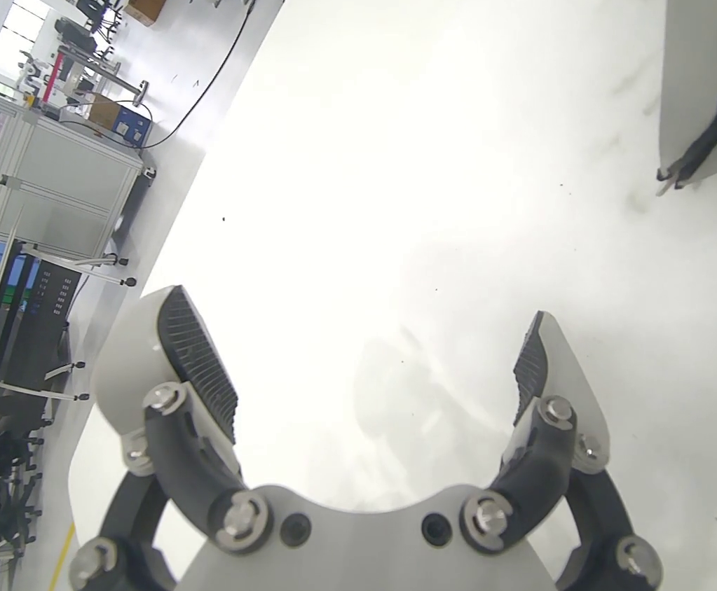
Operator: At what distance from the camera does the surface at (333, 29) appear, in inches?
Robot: Approx. 10.6 in.
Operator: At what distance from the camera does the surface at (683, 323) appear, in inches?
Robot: Approx. 4.2 in.
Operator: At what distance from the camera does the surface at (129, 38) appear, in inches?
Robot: Approx. 195.3 in.
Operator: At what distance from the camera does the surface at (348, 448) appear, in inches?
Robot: Approx. 7.1 in.
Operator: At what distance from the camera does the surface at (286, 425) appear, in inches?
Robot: Approx. 8.3 in.
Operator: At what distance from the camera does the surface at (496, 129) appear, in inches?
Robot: Approx. 6.4 in.
